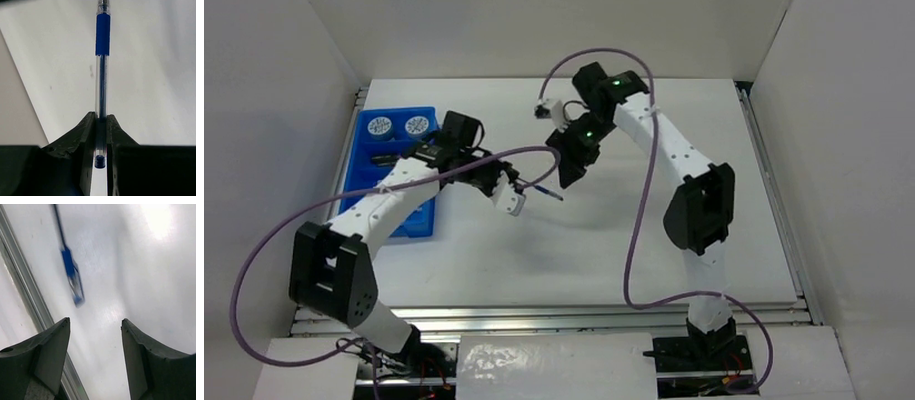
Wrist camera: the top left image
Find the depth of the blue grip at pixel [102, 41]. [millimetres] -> 128
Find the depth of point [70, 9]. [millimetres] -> 359
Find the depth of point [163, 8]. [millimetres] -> 238
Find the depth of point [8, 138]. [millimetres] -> 524
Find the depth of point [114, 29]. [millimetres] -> 302
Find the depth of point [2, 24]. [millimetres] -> 578
